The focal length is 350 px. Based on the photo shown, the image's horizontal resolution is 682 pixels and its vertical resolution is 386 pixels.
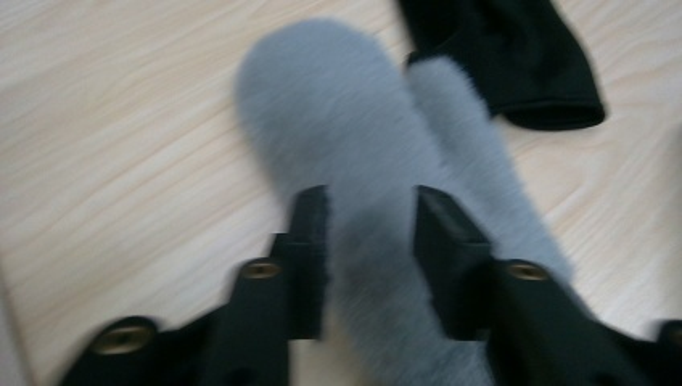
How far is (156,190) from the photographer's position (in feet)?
0.541

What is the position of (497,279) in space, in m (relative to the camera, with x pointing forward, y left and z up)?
(0.068, -0.031, -0.017)

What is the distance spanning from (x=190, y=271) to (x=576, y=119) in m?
0.198

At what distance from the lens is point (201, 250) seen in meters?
0.154

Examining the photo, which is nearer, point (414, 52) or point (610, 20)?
point (414, 52)

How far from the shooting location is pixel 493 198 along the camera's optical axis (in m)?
0.141

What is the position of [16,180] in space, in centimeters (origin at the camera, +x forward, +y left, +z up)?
(16.6, 15.5, 0.6)

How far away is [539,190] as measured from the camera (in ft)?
0.545

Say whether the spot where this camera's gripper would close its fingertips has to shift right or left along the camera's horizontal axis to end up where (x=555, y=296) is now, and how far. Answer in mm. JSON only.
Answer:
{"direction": "right", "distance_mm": 29}

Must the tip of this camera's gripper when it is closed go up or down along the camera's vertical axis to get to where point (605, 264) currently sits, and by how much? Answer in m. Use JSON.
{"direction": "down", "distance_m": 0.024}

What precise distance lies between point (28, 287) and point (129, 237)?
0.145 feet

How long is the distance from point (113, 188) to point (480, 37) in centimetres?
19.8

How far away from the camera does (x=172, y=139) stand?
17.6 centimetres

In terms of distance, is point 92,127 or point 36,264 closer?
point 36,264

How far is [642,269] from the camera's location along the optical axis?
152 millimetres

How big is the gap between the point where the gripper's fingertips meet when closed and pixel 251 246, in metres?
0.066

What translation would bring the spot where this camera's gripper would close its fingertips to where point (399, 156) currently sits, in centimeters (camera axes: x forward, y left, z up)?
(2.4, -1.3, 2.2)

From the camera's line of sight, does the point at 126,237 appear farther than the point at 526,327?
Yes

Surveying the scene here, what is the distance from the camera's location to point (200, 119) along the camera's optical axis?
18.0cm

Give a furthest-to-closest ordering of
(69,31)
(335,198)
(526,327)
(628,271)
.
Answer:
(69,31) > (628,271) > (335,198) > (526,327)

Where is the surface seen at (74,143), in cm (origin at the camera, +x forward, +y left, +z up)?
(17.4, 13.4, 2.5)

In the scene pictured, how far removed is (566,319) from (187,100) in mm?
188

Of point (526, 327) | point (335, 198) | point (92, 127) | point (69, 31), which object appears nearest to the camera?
point (526, 327)

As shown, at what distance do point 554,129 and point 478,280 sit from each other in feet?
0.463

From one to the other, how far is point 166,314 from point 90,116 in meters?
0.113

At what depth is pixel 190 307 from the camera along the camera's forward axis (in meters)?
0.145

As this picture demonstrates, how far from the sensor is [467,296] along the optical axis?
0.244 ft
